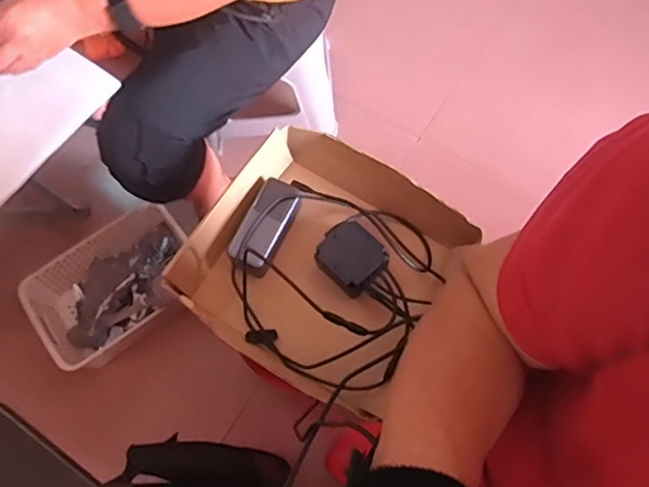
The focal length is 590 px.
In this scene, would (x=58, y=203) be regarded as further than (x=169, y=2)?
Yes

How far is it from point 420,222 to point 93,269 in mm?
673

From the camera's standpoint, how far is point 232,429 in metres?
1.111

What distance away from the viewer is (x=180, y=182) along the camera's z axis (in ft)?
2.927

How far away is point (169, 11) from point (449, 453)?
612 mm

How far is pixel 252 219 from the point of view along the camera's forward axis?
2.599ft

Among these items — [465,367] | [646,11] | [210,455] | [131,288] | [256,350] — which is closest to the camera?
[465,367]

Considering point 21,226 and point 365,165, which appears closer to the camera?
point 365,165

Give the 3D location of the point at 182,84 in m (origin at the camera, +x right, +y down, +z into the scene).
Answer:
(-0.199, -0.222, 0.820)

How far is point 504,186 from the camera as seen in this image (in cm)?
125.2

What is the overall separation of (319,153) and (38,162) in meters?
0.366

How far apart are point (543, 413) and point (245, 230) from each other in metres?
0.522

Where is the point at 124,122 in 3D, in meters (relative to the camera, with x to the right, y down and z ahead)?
(-0.266, -0.160, 0.780)

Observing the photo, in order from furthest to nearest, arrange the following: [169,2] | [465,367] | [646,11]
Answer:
1. [646,11]
2. [169,2]
3. [465,367]

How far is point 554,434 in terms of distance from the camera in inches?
12.85

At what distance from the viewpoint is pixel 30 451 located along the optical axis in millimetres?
370

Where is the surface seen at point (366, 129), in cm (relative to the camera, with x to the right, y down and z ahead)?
(9.2, -25.0, 128.1)

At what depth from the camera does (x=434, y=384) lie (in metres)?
0.297

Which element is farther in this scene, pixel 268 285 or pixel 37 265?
pixel 37 265

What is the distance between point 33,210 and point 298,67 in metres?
0.581

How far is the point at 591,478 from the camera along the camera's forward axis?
299mm

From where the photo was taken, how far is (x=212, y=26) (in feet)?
2.707

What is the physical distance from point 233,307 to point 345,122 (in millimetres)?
619
